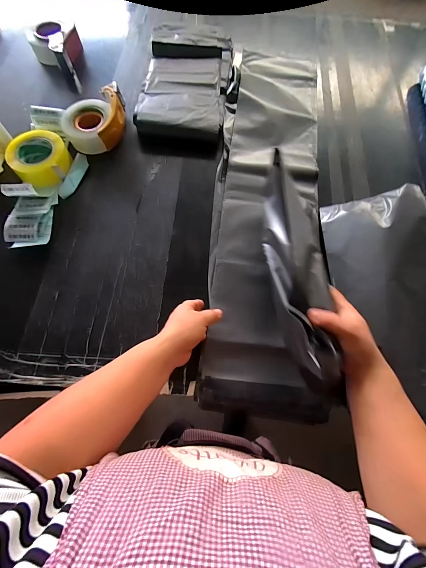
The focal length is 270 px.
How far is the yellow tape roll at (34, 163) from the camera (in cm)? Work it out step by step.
Edge pixels: (4, 158), (72, 158)
Physical span ≈ 15.5 cm
Span in the image = 72 - 4 = 68 px
Distance from the camera = focal length × physical span / span in the image = 270 × 15.5 / 68 = 61.5 cm
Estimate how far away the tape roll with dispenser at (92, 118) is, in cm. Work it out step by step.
Edge pixels: (66, 137), (124, 105)
Physical span ≈ 16.3 cm
Span in the image = √((124 - 66)² + (137 - 105)²) = 66 px
Distance from the camera = focal length × physical span / span in the image = 270 × 16.3 / 66 = 66.7 cm
